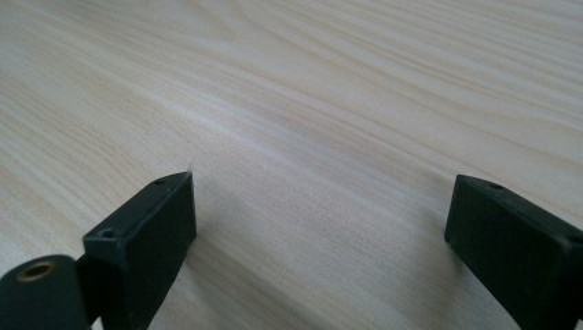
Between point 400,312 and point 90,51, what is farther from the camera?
point 90,51

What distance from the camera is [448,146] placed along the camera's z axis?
4.65 inches

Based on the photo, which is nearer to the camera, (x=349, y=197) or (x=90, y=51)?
(x=349, y=197)

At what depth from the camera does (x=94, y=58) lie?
142mm

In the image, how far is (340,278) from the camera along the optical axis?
95mm

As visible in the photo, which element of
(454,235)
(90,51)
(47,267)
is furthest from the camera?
(90,51)

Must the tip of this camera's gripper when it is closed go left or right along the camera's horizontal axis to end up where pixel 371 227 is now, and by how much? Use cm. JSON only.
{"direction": "right", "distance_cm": 1.9}

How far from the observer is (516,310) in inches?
2.51

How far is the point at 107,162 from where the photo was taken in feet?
0.38

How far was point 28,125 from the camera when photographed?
0.12m

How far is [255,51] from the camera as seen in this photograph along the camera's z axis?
0.14 m

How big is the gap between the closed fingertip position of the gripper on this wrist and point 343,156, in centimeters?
1.6

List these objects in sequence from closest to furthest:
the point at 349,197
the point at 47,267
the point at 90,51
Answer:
the point at 47,267 < the point at 349,197 < the point at 90,51

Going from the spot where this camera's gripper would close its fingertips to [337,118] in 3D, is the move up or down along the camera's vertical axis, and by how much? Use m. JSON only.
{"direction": "up", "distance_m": 0.026}

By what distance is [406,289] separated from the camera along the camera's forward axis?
93 mm

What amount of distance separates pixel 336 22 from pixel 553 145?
0.11m

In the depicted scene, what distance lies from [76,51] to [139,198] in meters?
0.12

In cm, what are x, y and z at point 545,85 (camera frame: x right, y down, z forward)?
(11.3, -3.5, 13.2)

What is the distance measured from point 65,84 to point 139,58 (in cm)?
3.4

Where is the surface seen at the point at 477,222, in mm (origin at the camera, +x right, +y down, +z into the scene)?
(47, 14, 75)

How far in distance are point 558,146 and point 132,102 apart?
176 mm

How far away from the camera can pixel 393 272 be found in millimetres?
96

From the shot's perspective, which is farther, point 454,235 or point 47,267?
point 454,235

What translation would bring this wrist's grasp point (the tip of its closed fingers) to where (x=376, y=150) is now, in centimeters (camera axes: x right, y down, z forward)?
(2.5, -1.2, 0.5)

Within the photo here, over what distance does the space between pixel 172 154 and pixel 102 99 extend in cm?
4.5

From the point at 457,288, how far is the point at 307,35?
12.6 cm

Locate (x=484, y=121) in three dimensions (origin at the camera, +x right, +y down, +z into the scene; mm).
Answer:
(81, -18, 124)
